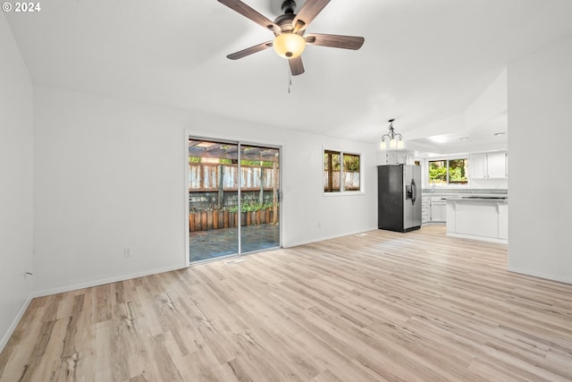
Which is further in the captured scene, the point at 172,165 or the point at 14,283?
the point at 172,165

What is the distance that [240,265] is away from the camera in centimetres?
391

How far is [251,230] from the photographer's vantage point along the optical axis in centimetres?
483

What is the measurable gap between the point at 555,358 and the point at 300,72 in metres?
2.99

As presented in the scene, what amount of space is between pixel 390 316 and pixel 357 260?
176 cm

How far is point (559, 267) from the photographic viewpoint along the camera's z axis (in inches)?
119

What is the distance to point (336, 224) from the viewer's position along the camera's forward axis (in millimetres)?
6000

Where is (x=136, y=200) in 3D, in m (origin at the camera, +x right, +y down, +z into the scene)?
(-2.11, 0.14, 3.43)

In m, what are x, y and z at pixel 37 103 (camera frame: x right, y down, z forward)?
(-2.89, -1.02, 2.84)

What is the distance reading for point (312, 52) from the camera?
2781mm

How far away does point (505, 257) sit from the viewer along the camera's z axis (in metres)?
4.09

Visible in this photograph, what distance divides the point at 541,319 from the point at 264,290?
268cm

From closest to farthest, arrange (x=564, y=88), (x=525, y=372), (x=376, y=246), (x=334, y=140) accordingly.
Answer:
(x=525, y=372) → (x=564, y=88) → (x=376, y=246) → (x=334, y=140)

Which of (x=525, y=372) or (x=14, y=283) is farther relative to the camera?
(x=14, y=283)

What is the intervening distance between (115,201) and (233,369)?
2.75 meters

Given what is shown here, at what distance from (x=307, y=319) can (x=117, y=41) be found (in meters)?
3.19

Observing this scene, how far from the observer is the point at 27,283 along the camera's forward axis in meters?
2.63

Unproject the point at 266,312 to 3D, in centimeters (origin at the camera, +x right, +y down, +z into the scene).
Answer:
(-19, 121, 242)

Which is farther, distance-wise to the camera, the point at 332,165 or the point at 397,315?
the point at 332,165

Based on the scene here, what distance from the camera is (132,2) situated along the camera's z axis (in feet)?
6.32

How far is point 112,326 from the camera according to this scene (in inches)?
86.0

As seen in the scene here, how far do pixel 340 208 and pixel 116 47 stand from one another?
5.14 metres

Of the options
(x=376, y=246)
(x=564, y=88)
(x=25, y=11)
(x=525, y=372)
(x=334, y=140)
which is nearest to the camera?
(x=525, y=372)
